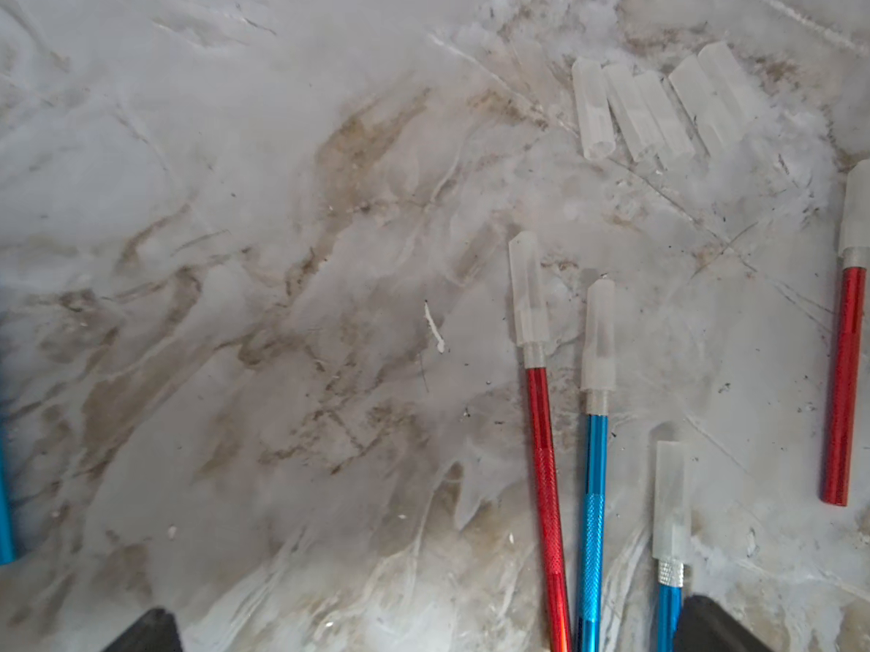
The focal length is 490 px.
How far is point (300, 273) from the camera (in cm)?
18.2
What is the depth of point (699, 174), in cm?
21.5
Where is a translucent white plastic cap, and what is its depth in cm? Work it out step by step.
Location: (531, 311)
Edges: (523, 232), (534, 366)
Size in pixels = sqrt((534 - 523)^2 + (366 - 232)^2) = 134 px
True size: about 4.8 cm
Distance = focal length * true size / size in pixels = 490 * 4.8 / 134 = 17.6 cm
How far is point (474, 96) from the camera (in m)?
0.206
